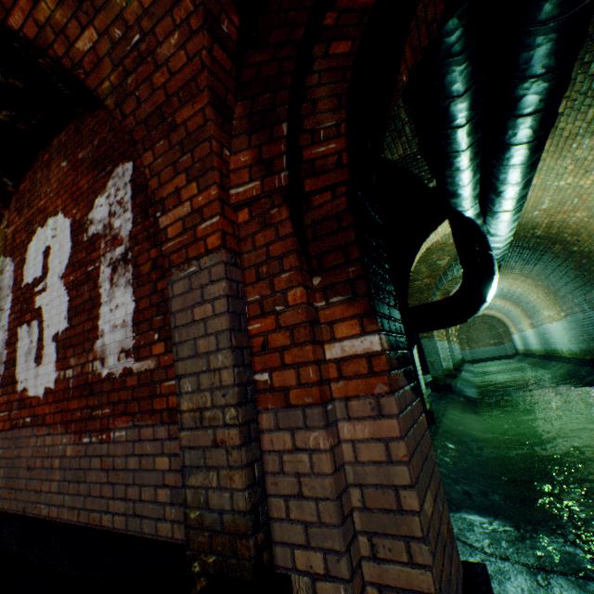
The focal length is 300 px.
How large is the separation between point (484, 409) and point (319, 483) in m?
8.19

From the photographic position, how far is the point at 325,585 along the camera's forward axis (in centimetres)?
120

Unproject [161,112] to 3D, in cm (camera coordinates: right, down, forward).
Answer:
(-86, -117, 188)

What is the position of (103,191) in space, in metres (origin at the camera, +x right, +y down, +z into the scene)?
(-1.85, -1.01, 2.84)

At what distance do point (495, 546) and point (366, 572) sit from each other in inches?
73.9

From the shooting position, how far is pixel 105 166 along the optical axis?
9.50 feet

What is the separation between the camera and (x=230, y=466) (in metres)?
1.41

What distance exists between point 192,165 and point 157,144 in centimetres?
37

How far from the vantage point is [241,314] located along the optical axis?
1.64 metres

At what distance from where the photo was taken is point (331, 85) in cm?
170

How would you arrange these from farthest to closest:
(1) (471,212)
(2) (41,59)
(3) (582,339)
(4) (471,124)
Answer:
(3) (582,339), (1) (471,212), (4) (471,124), (2) (41,59)

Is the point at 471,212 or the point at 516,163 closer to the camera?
the point at 516,163

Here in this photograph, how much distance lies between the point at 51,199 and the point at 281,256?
3.49 m

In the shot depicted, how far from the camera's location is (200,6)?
1619mm

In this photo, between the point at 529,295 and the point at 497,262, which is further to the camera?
the point at 529,295

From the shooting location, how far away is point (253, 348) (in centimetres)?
155

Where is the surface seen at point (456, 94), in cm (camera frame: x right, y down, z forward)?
(163, -208, 304)

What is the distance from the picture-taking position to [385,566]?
1238mm

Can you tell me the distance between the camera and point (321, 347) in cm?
148

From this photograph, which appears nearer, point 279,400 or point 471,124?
point 279,400

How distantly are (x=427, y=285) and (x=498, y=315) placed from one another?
70.4 feet

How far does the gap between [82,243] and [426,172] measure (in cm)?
507

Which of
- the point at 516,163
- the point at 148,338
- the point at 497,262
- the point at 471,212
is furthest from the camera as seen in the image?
the point at 497,262
